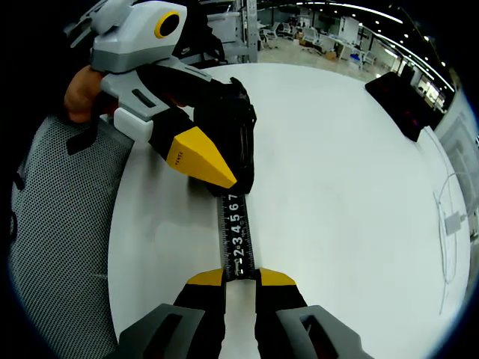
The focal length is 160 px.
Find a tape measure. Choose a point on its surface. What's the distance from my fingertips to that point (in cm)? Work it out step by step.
Where the fingertips would meet: at (246, 261), depth ≈ 12.5 cm
Tape measure: at (238, 259), depth ≈ 11.1 cm
Forward = object depth - fingertip depth = 11.1 - 12.5 = -1.4 cm
Right of the fingertips ≈ -0.6 cm
Down from the fingertips ≈ -0.9 cm
Total distance = sqrt(forward^2 + right^2 + down^2) = sqrt((-1.4)^2 + (-0.6)^2 + (-0.9)^2) = 1.8 cm
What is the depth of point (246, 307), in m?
0.11
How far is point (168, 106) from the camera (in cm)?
9.7
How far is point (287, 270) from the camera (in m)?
0.13
